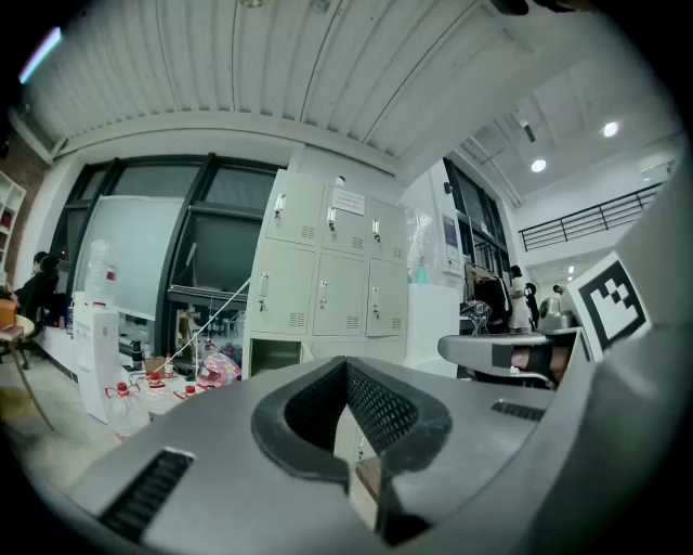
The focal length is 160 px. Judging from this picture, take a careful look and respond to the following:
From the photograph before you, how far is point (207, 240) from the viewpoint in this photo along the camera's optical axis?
1258 mm

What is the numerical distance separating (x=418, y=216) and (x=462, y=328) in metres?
1.067

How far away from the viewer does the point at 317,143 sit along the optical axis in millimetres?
1422

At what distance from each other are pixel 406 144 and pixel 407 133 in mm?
145

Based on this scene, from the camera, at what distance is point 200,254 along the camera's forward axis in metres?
1.232

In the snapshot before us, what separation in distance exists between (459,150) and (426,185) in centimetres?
262.4

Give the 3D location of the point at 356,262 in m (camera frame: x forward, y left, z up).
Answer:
(0.899, -0.060, 0.078)

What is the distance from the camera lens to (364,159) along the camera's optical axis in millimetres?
1614

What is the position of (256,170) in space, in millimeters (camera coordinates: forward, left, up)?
(1525, 1018, 1205)

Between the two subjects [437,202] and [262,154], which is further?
[437,202]

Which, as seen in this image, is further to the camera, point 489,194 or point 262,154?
point 489,194

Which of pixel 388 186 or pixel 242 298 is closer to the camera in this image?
pixel 242 298

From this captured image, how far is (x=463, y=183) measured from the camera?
3366mm

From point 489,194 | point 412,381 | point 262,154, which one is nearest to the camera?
point 412,381

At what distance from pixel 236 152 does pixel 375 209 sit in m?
1.658

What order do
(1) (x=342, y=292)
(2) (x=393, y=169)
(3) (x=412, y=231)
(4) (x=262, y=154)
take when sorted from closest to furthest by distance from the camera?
(1) (x=342, y=292), (3) (x=412, y=231), (4) (x=262, y=154), (2) (x=393, y=169)

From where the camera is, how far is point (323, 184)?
2.945 feet

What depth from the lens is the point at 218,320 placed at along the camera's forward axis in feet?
4.353

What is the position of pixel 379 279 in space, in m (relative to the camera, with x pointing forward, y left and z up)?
(0.940, -0.196, -0.013)

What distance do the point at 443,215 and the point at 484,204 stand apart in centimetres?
334.3

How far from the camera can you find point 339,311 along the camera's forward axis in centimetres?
82.1

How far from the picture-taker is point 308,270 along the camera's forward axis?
0.793 m

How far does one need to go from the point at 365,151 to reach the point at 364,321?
181.2 cm
